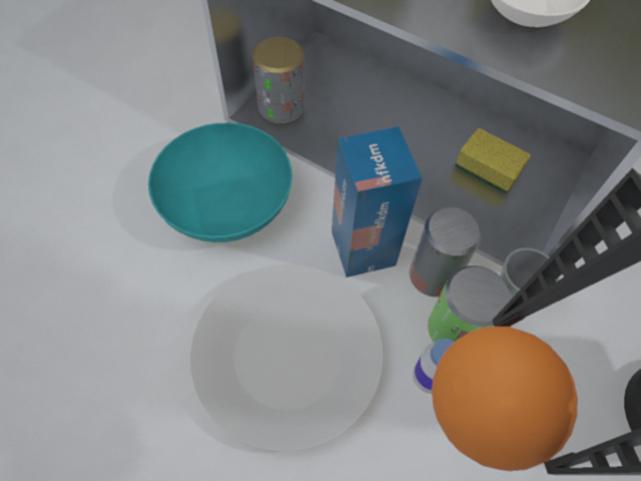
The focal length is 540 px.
Question: Measure how far the bowl at [220, 181] and the can at [468, 303] are from each other. Give it in metres. Digits only.
Answer: 0.402

Question: What distance is the can at [468, 303] from the camera at? Give it in metres. Digits only.
Answer: 0.587

Question: Range to the bowl at [220, 181]? Give it in metres. Digits only.
Answer: 0.794

Question: How much distance separates the camera from the spot at pixel [456, 90]? Give it in metres. Digits only.
Answer: 0.878

Question: Give me the depth of the spot at pixel [6, 296]. Give it in metres. Digits only.
Answer: 0.700

